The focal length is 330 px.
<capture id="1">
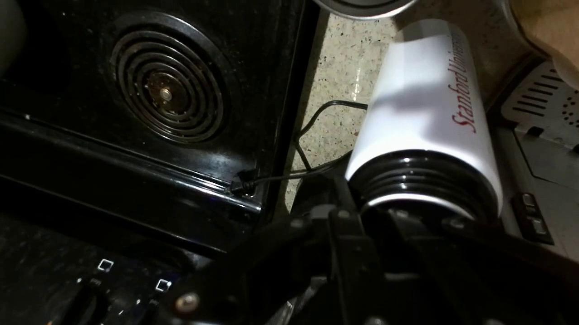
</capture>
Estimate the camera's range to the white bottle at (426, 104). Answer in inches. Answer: 6.6
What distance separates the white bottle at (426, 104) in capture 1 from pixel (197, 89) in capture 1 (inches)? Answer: 11.7
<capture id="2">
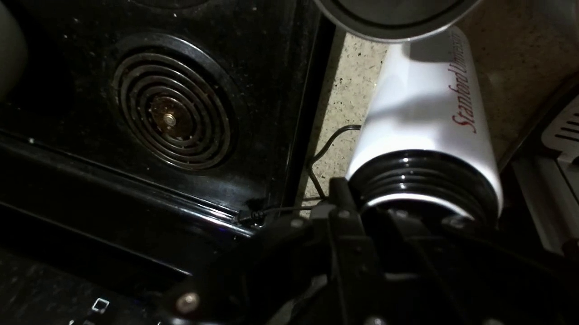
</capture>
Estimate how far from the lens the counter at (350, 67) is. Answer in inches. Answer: 13.7
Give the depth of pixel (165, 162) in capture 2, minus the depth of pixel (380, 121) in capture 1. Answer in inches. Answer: 10.8
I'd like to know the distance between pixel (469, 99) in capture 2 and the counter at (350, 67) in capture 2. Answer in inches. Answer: 7.3
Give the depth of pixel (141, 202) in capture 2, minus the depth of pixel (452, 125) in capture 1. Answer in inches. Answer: 13.2
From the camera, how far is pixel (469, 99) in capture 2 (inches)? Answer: 7.0
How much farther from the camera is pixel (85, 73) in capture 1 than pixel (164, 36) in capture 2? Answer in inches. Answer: 4.3
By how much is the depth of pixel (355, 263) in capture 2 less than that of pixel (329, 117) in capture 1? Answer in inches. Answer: 13.8
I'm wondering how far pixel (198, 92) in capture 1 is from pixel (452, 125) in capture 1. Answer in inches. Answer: 12.4
